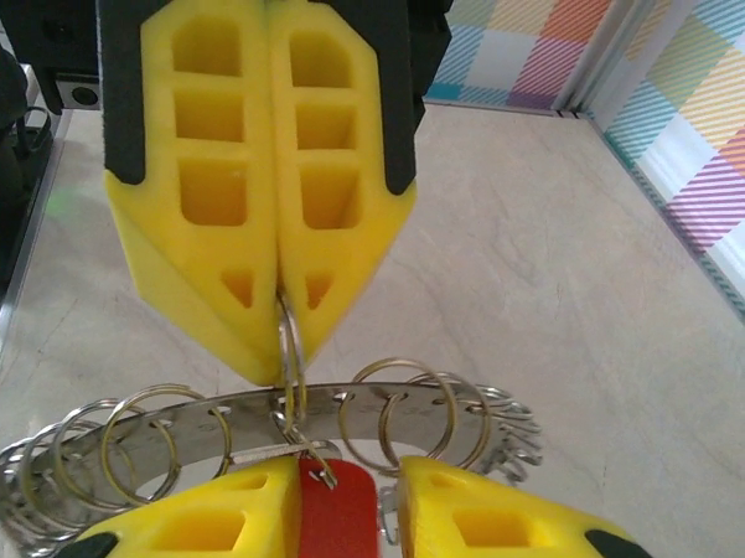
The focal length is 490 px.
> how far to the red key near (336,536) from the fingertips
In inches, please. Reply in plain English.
0.4 inches, roughly.
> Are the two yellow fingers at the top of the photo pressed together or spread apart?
Pressed together
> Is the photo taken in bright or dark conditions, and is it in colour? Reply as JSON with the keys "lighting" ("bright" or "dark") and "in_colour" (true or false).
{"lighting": "bright", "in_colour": true}
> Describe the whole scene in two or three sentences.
Yellow gripper fingers with black parts hold a thin metal ring above a curved metal band that has many more rings hanging from it. A red item sits between another pair of yellow fingers at the bottom. Behind them is a pale, marbled surface bordered by panels with a colourful checked pattern.
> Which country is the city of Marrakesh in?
Marrakesh is in Morocco.
